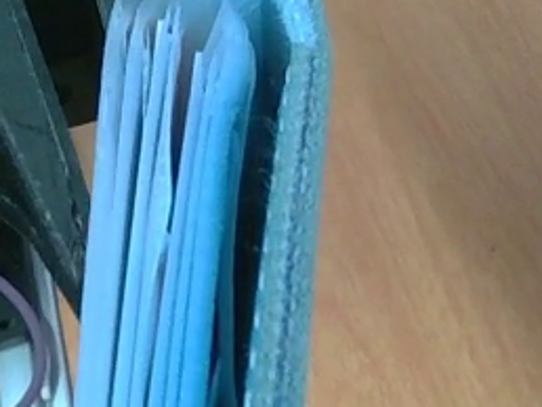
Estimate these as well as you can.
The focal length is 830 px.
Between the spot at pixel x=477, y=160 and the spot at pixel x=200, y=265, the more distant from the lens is the spot at pixel x=477, y=160.
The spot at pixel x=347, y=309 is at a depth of 0.456 m.
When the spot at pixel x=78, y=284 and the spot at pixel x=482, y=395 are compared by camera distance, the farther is the spot at pixel x=482, y=395.
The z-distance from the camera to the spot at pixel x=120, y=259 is 0.075 m.
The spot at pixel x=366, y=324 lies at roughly 0.450 m from the camera.
